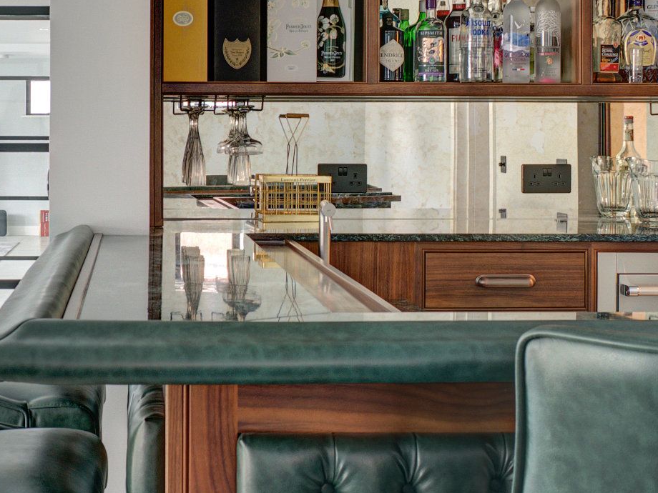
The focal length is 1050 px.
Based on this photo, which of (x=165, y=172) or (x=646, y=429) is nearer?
(x=646, y=429)

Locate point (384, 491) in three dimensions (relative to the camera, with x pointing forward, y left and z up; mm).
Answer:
(1278, -58, -282)

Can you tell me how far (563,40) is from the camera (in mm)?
3516

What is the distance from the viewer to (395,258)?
3170mm

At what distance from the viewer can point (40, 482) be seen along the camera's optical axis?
4.79 feet

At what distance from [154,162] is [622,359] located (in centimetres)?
249

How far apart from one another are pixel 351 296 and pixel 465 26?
82.4 inches

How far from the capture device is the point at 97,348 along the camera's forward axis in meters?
1.10

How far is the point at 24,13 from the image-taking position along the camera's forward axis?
3423 millimetres

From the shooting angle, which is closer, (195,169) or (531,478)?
(531,478)

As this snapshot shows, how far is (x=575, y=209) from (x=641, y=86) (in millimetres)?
614

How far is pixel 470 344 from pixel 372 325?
11 cm

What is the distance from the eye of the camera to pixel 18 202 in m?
3.51

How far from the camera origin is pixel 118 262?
2.00m

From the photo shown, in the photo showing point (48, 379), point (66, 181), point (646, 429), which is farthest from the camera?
point (66, 181)

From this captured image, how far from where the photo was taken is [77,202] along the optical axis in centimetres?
299

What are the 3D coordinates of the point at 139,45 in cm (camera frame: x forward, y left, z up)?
(297, 55, 58)

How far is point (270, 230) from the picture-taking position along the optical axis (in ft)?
10.0

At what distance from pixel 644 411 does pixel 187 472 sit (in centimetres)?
60

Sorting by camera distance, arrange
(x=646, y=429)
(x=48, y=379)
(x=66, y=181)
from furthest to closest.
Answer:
(x=66, y=181) → (x=48, y=379) → (x=646, y=429)

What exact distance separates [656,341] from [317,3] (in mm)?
2629

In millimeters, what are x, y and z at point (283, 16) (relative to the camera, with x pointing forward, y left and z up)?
(3291, 146, 727)
